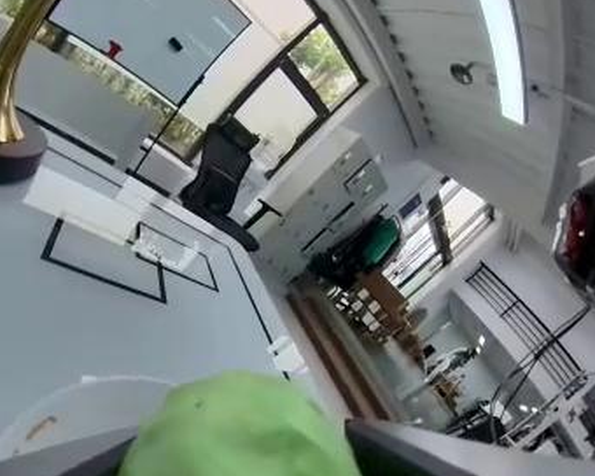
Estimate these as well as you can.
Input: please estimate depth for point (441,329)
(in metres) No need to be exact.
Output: 6.1 metres
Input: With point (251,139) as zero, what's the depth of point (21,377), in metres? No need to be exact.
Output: -2.1 metres
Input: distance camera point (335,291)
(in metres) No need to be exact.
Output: 4.2 metres
